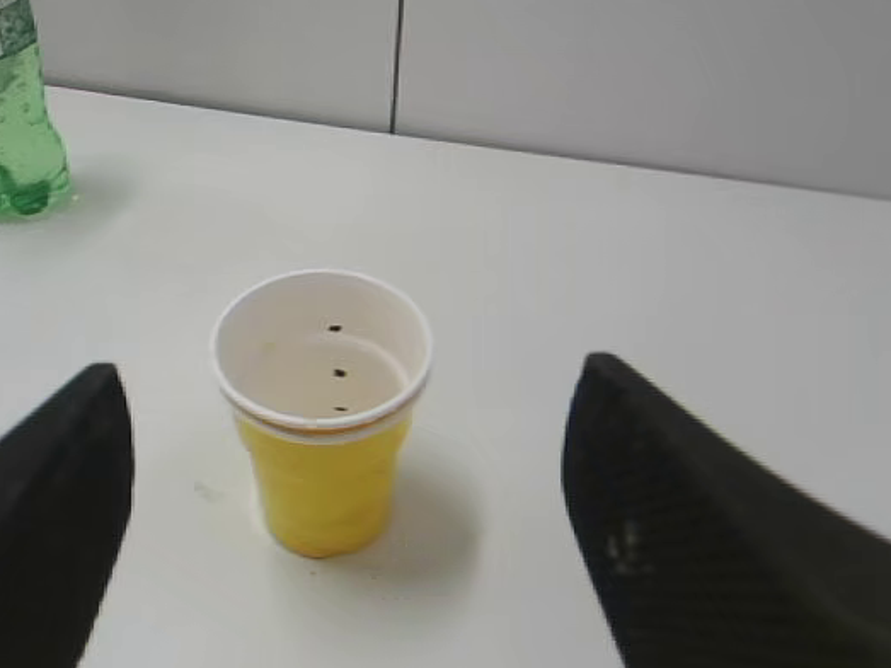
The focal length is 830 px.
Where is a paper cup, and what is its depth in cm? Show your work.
Location: (321, 355)
Endpoints: (296, 273), (382, 528)
Apparent size = sqrt((382 - 296)**2 + (528 - 273)**2) = 269 px
True size ~ 9.6 cm
Distance = focal length * true size / apparent size = 830 * 9.6 / 269 = 29.6 cm
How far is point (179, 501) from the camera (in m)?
0.314
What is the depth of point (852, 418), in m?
0.349
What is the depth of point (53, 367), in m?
0.367
